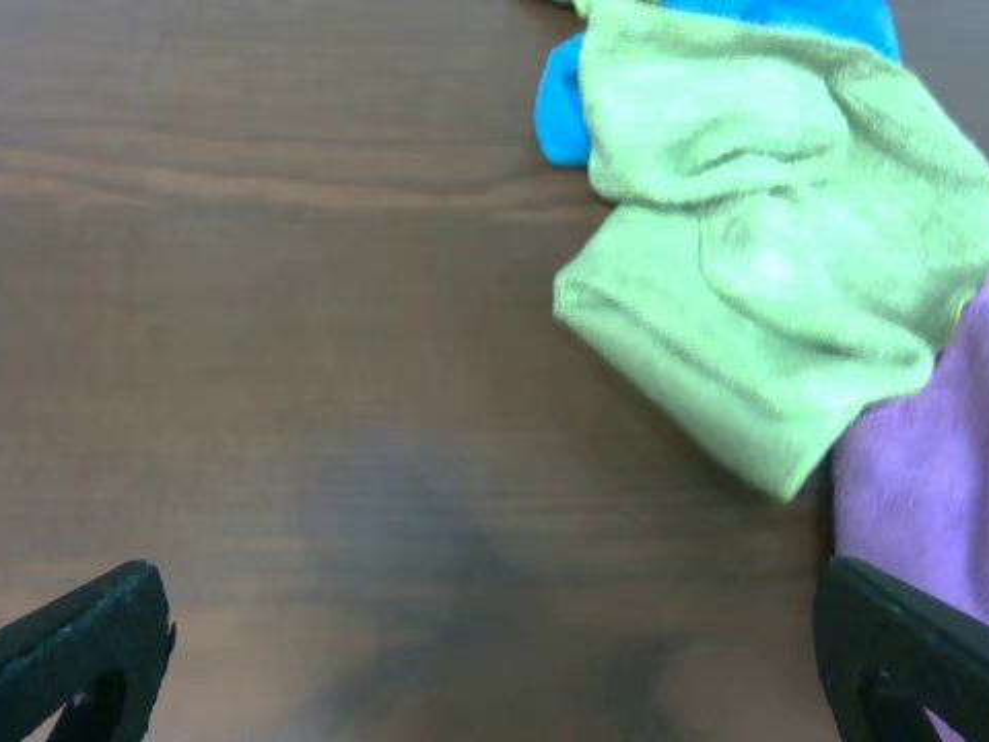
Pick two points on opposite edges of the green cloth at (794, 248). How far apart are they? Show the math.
True size ≈ 18.6 cm
Edge pixels: (582, 60), (930, 369)
Apparent size = √((930 − 582)² + (369 − 60)²) = 465 px
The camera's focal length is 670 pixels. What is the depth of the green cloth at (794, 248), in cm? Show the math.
Distance = focal length × true size / apparent size = 670 × 18.6 / 465 = 26.8 cm
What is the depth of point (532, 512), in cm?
22.5
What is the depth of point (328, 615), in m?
0.200
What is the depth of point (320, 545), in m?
0.211
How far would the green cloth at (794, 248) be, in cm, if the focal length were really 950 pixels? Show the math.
Distance = focal length × true size / apparent size = 950 × 18.6 / 465 = 38.0 cm
